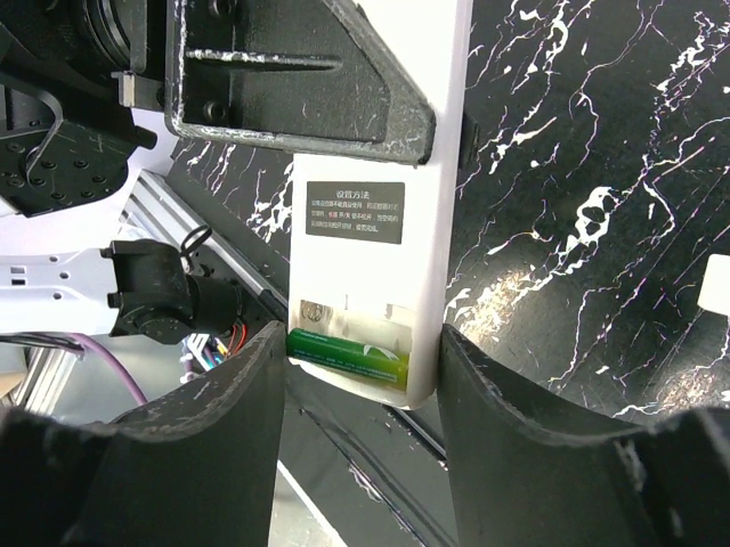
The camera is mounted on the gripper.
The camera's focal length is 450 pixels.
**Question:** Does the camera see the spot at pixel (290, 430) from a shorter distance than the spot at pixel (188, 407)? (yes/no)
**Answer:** no

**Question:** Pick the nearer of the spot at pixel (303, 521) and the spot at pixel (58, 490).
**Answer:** spot at pixel (58, 490)

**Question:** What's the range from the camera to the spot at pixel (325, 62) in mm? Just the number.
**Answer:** 118

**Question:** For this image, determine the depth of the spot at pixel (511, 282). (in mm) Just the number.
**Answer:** 350

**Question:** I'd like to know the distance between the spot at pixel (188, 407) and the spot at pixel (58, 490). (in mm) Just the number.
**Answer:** 41

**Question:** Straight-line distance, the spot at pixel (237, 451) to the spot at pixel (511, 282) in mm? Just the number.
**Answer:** 302

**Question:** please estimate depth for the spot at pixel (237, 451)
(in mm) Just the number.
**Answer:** 82

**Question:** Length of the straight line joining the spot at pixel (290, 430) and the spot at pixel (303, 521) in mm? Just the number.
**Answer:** 85

